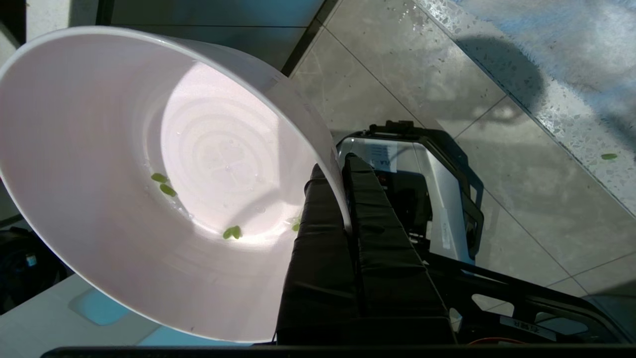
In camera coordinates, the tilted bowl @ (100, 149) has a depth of 14.6 cm.
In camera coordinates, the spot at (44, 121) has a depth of 12.5 cm.
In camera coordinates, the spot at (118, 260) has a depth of 15.5 cm.
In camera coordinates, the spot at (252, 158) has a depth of 15.1 cm.
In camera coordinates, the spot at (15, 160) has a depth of 12.4 cm.
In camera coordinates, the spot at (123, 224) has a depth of 16.0 cm.
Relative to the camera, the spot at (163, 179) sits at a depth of 16.6 cm.
